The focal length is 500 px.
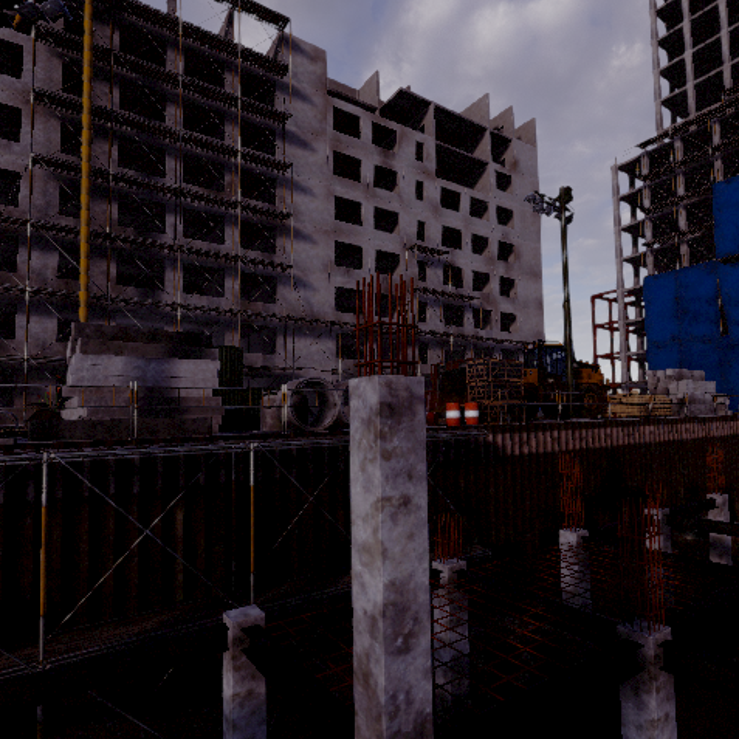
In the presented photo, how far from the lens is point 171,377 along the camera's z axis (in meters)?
16.3

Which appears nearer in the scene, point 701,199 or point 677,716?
point 677,716

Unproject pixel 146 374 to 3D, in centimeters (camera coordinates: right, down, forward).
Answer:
(-671, 17, 1591)

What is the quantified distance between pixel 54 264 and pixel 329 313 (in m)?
18.7

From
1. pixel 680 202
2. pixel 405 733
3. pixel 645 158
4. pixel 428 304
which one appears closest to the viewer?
pixel 405 733

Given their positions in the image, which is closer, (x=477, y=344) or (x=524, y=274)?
(x=477, y=344)

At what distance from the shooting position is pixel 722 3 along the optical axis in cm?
5459

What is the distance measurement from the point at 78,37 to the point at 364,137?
21.5 m

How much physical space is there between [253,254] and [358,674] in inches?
1480

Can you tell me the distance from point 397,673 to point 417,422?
2535 mm

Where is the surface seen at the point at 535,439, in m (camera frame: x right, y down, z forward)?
(6.96, 2.91, 19.96)

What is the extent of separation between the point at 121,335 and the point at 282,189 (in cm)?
2860

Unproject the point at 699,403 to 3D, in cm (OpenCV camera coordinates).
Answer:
(2082, 214, 2922)

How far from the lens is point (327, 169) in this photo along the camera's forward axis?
43.9 meters

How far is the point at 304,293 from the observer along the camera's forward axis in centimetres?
4165

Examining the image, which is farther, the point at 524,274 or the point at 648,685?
the point at 524,274

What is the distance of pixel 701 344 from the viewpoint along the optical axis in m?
49.4

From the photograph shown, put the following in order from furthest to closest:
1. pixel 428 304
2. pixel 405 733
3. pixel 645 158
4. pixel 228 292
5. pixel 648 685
pixel 645 158 > pixel 428 304 > pixel 228 292 > pixel 648 685 > pixel 405 733

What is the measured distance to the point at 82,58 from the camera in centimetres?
3311

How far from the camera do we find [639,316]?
6128 cm

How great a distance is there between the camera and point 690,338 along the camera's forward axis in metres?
50.4

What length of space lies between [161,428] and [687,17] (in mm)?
76336

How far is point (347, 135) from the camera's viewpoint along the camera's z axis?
149 ft
